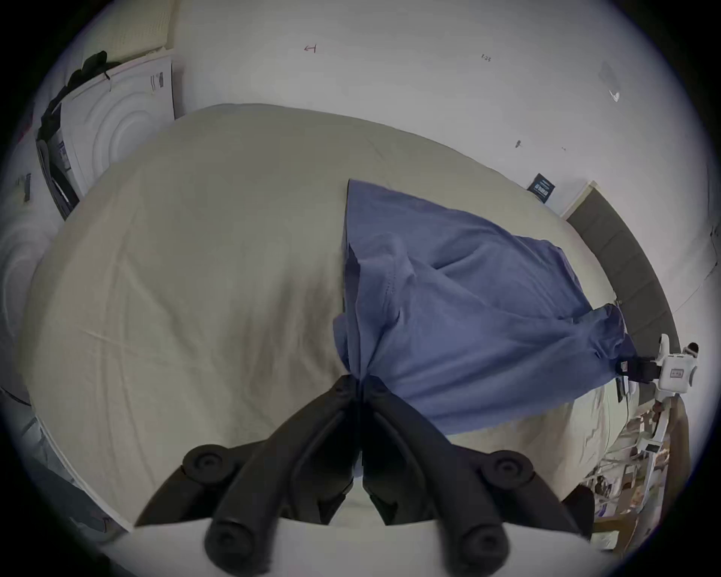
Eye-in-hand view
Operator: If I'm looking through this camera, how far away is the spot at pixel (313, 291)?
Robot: From the lens, the spot at pixel (313, 291) is about 21.4 centimeters away.
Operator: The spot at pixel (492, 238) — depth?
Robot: From where the picture was taken, the spot at pixel (492, 238) is about 31.7 centimeters away.
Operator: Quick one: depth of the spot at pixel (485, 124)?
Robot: The spot at pixel (485, 124) is at a depth of 64.0 centimeters.
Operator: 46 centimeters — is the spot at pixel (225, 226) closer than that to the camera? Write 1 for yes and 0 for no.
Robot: 1
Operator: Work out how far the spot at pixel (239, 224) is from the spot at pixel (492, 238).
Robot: distance from the spot at pixel (239, 224) to the spot at pixel (492, 238) is roughly 39.0 centimeters
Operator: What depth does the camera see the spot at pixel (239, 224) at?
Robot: The spot at pixel (239, 224) is at a depth of 23.4 centimeters.
